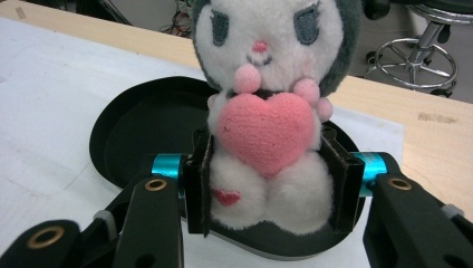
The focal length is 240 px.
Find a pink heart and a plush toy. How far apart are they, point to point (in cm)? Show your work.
Pink heart: at (264, 127), depth ≈ 7.6 cm
Plush toy: at (274, 46), depth ≈ 8.0 cm
Difference across the image ≈ 2.7 cm
Depth difference = 8.0 - 7.6 = 0.4 cm
Total distance = √(difference across the image² + depth difference²) = √(2.7² + 0.4²) = 2.7 cm
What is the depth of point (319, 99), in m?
0.092
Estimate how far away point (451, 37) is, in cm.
133.7
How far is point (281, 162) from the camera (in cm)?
8.0
